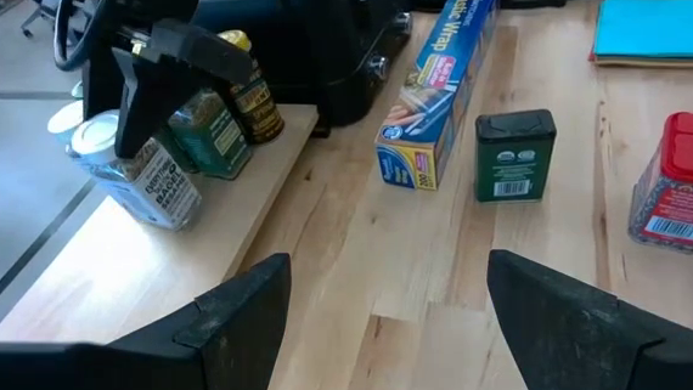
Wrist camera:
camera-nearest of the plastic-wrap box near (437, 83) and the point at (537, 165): the point at (537, 165)
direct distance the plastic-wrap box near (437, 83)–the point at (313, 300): 24.8 centimeters
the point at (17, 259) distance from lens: 175.0 centimeters
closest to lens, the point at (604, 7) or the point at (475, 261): the point at (475, 261)
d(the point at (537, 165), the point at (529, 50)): 25.6 centimeters
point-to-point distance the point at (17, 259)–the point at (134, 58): 204.9 centimeters
